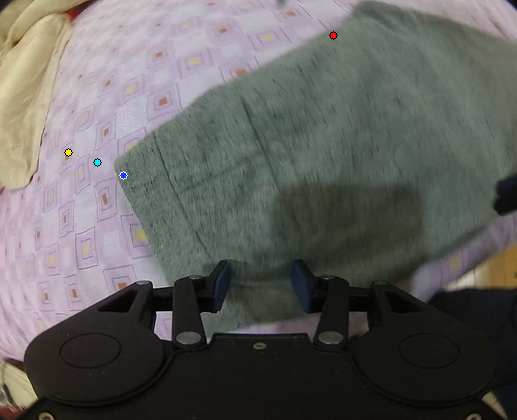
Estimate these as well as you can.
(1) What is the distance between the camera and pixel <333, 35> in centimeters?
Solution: Close to 17.9 cm.
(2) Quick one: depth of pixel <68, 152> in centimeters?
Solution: The camera is 22.9 cm from pixel <68, 152>.
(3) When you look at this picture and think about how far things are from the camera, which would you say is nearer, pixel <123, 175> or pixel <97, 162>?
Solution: Pixel <123, 175> sits closer.
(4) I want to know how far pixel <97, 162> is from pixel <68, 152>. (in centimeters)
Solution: It's about 7.5 cm.
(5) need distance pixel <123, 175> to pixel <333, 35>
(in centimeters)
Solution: About 22.4 cm.
